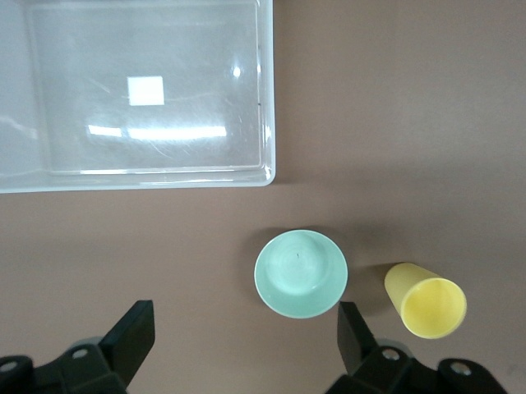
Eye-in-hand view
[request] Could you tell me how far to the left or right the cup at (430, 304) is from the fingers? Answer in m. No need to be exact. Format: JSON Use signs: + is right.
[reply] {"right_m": 0.23}
